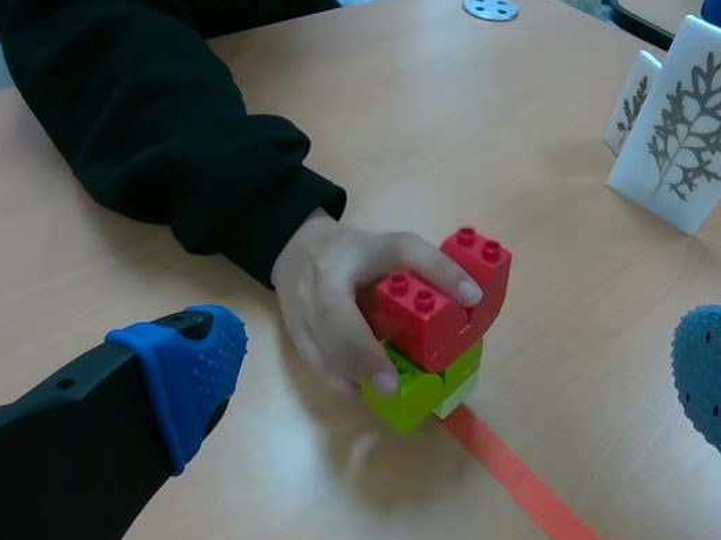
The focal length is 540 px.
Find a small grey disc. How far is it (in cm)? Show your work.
Pixel: (492, 8)
Endpoints: (463, 5), (518, 11)
Span in the image = √((518 − 463)² + (11 − 5)²) = 55 px
Actual span ≈ 6.8 cm
Distance from the camera = focal length × actual span / span in the image = 540 × 6.8 / 55 = 66.8 cm
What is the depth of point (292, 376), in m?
0.325
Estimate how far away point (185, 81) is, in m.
0.365
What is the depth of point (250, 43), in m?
0.549
